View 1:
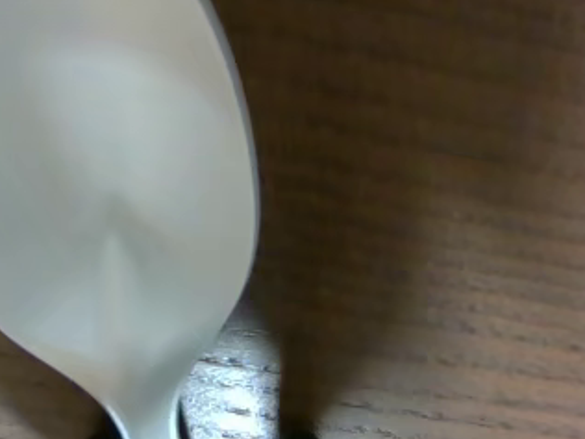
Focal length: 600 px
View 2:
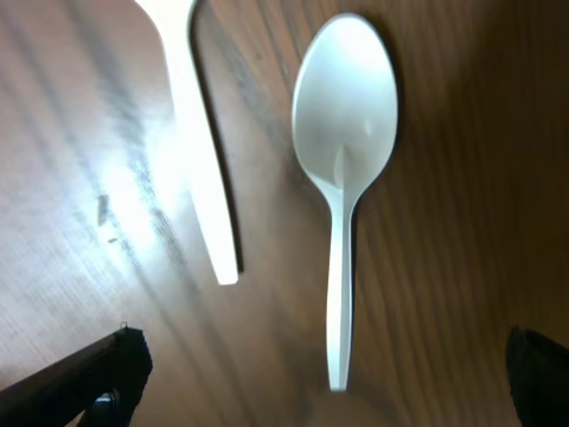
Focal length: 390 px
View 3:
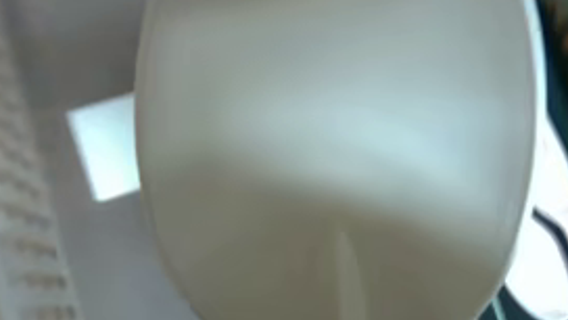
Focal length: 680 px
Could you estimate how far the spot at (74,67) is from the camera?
About 32.6 cm.
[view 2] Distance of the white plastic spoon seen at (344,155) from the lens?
Somewhere near 14.7 cm.
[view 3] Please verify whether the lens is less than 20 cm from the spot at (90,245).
No
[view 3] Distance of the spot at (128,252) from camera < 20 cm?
No
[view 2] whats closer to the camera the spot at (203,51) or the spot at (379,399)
Looks like the spot at (203,51).
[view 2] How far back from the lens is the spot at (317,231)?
Estimated at 16.4 cm.
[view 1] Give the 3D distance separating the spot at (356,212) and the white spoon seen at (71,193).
3.6 cm
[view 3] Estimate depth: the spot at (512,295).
The camera is 31.3 cm from the spot at (512,295).
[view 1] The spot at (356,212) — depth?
Roughly 8.1 cm from the viewpoint.
